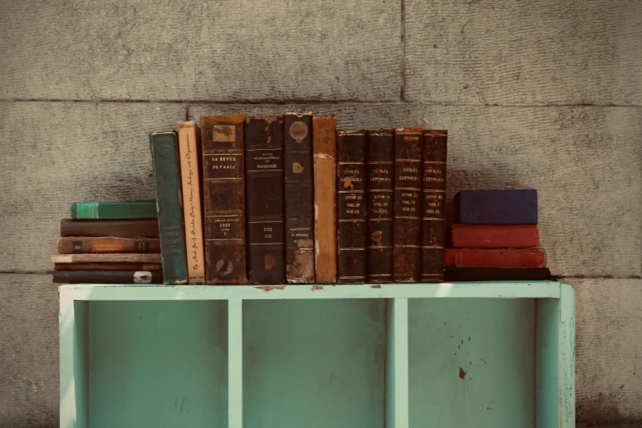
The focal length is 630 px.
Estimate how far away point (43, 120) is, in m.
1.097
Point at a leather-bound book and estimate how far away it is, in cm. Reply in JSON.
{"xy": [224, 198], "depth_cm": 87.3}
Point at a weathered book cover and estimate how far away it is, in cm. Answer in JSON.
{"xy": [298, 198], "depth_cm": 87.5}
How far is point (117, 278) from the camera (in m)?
0.908
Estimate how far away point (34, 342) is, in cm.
109.0
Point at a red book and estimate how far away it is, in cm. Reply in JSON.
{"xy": [495, 257], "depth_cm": 93.3}
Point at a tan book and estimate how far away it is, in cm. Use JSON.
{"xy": [324, 198], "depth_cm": 88.0}
